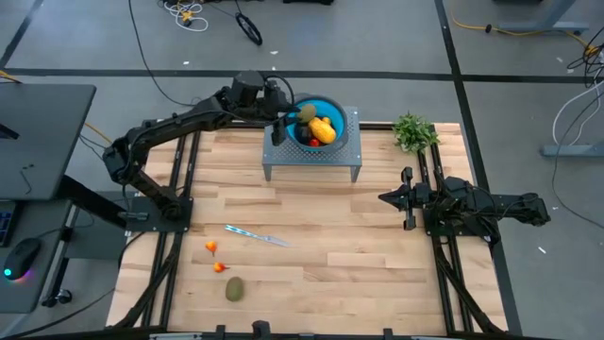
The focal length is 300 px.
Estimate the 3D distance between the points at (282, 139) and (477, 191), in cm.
57.4
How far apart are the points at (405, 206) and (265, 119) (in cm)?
45.6
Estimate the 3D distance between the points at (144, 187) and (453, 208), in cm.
88.0
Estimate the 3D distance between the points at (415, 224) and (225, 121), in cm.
57.5
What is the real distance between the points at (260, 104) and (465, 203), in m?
0.622
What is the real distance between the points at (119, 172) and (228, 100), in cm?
29.7
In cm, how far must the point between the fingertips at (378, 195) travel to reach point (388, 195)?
2.8
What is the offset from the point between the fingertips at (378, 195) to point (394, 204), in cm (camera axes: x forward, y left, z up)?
0.4, -4.8, -2.5
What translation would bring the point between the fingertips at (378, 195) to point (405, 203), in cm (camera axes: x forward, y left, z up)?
-3.9, -6.4, -1.8
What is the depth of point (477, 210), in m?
0.851
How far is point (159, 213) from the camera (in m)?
0.949
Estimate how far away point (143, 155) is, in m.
0.686
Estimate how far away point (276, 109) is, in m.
0.766
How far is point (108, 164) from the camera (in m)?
0.677
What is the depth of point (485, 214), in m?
0.921
